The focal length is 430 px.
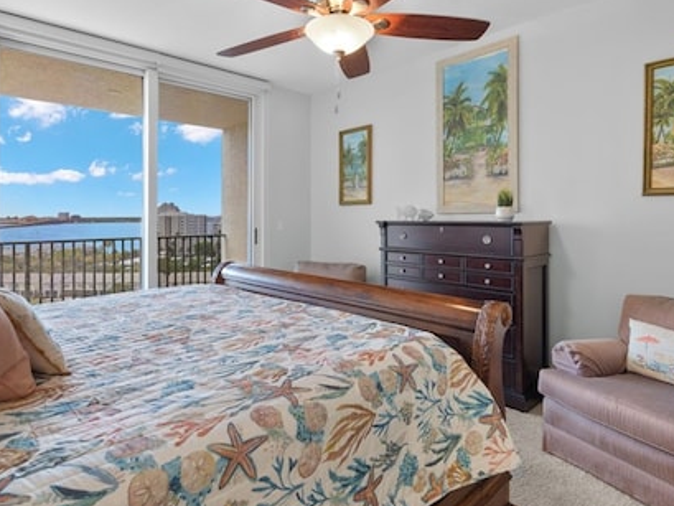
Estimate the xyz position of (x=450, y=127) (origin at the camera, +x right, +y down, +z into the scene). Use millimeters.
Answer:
(946, -1051, 3571)

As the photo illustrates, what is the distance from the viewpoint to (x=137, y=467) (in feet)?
2.68

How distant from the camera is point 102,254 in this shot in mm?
4909

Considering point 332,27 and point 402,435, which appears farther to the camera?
point 332,27

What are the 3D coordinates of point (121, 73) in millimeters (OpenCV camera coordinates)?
(-1854, -1548, 3578)

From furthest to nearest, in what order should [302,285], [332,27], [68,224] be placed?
[68,224] > [302,285] > [332,27]

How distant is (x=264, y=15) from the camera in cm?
286

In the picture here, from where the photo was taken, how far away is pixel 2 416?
3.25 ft

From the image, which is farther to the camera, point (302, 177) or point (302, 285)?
point (302, 177)

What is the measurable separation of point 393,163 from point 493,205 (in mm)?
1084

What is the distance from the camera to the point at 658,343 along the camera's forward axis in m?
2.25

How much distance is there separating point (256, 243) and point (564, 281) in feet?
9.48

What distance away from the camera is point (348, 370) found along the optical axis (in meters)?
1.25

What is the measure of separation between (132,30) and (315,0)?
1.89 m

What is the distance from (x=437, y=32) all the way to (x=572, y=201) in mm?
1645

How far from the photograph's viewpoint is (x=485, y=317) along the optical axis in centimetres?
152

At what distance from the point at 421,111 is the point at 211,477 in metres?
3.52

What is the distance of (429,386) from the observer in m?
1.40

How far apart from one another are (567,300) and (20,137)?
4447mm

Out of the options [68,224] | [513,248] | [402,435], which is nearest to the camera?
[402,435]

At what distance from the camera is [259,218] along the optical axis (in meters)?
4.56

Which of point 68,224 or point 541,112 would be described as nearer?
point 541,112

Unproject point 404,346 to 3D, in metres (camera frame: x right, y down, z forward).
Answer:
(0.22, 0.30, 1.43)
